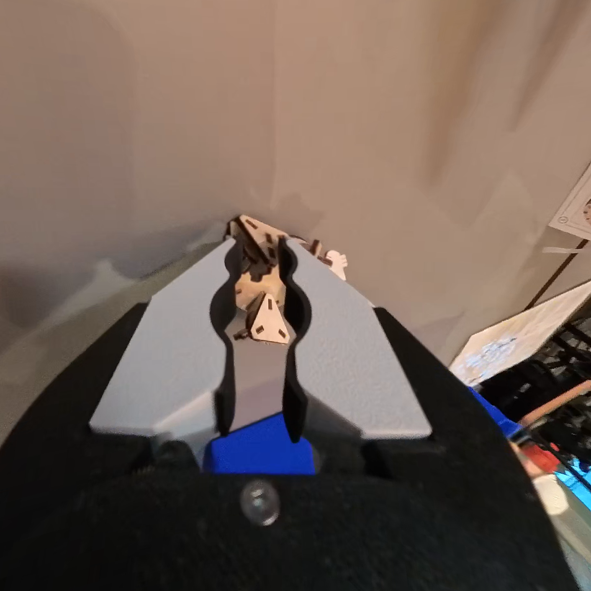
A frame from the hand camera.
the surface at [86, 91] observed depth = 9.4 centimetres
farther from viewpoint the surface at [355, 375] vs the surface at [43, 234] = The surface at [43, 234]
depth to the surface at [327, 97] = 13.6 centimetres
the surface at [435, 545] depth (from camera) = 5.1 centimetres
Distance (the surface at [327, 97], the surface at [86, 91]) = 9.1 centimetres
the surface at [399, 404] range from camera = 7.3 centimetres
